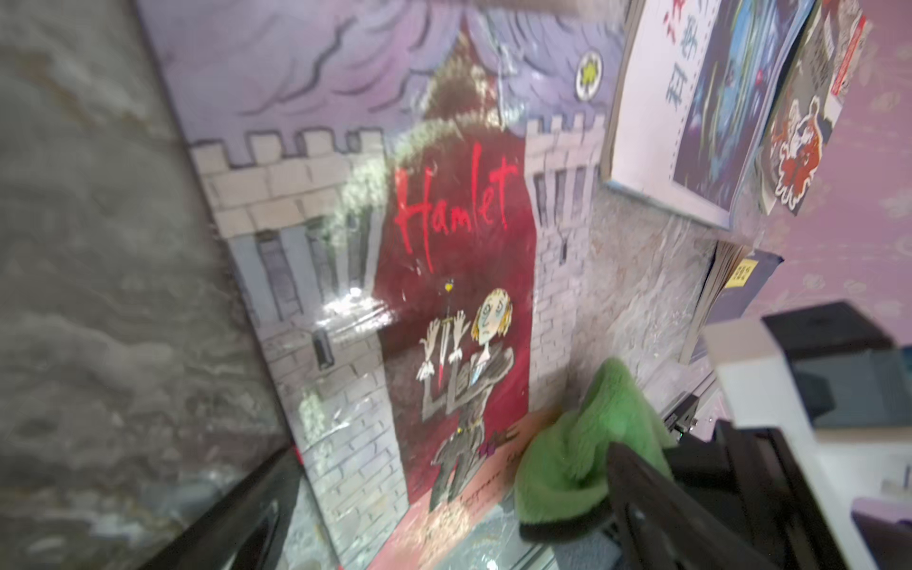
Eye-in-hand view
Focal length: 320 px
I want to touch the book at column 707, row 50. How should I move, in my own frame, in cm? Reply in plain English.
For the tool tip to get to the book at column 707, row 50, move it 15.2 centimeters right, 11.7 centimeters up and 16.4 centimeters forward.
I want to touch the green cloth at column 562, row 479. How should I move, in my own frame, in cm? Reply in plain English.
For the tool tip to get to the green cloth, move it 5.5 centimeters right, 6.9 centimeters down and 3.9 centimeters forward.
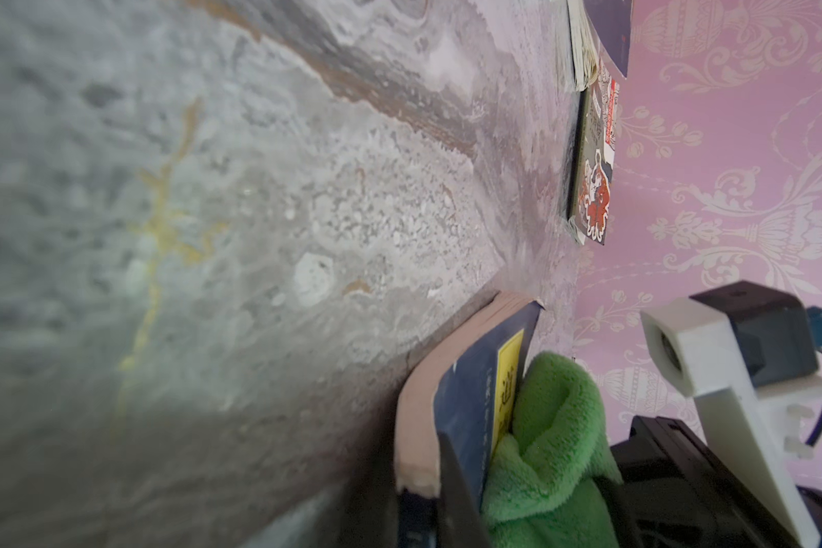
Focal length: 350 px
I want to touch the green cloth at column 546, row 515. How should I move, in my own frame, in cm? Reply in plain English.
For the tool tip to get to the green cloth, move it 5.5 centimeters right, 7.2 centimeters down and 2.3 centimeters forward.
